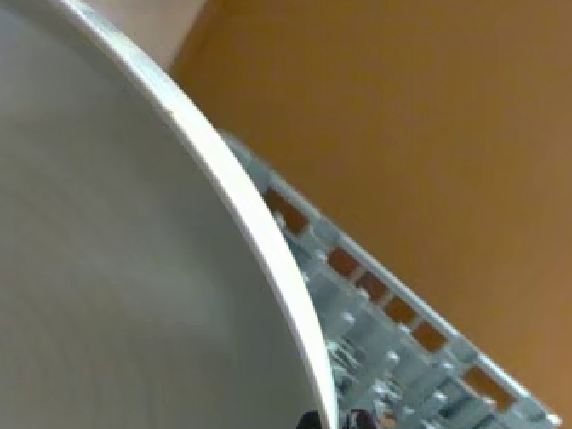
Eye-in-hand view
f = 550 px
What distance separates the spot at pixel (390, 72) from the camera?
about 65.8 cm
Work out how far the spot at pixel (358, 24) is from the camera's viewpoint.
about 66.6 cm
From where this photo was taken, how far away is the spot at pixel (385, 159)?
about 67.9 cm
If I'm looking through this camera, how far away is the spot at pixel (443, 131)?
about 63.9 cm
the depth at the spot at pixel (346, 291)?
about 58.2 cm
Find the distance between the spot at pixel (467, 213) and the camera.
about 64.4 cm
